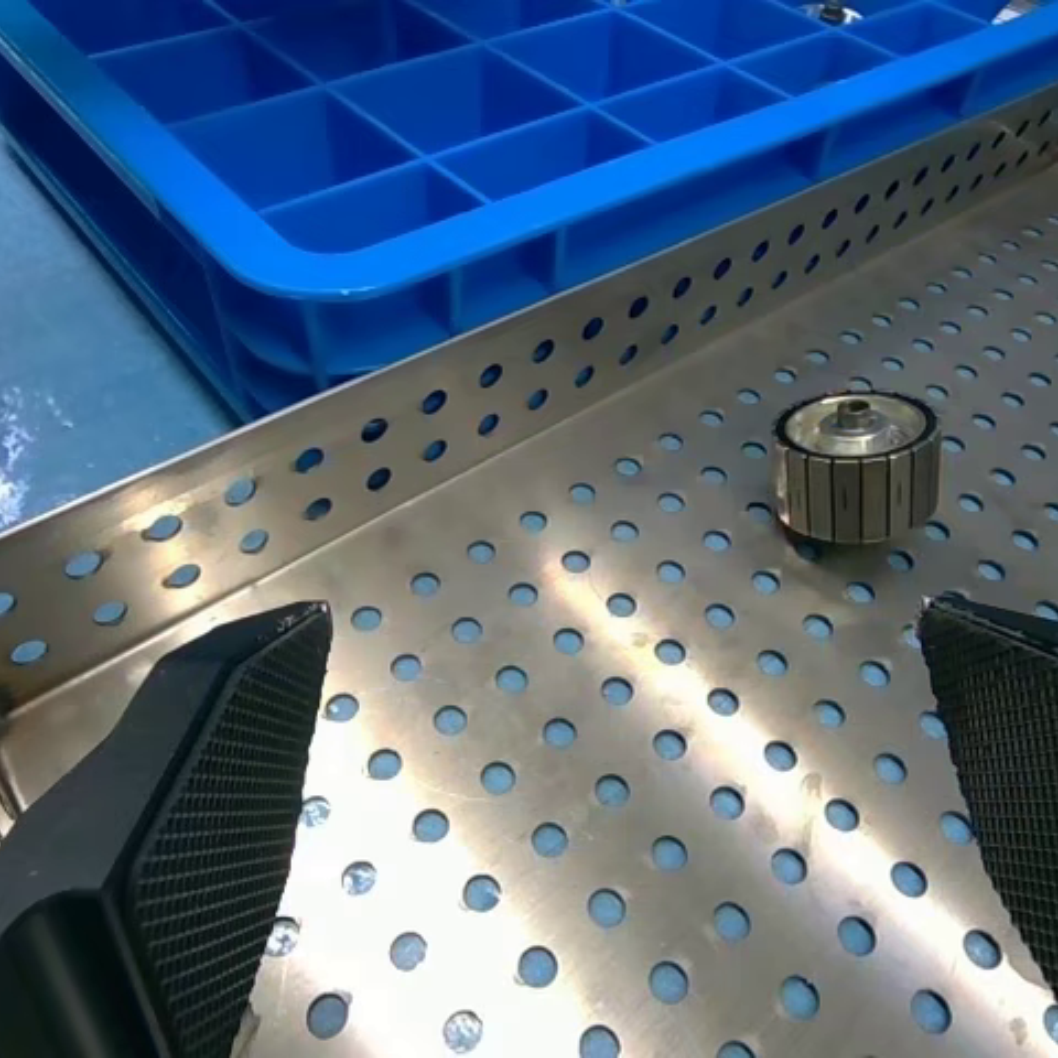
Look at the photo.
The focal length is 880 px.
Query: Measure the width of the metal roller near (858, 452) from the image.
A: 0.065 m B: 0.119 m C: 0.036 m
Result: C
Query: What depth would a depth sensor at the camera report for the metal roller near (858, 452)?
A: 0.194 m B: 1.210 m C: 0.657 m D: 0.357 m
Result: A
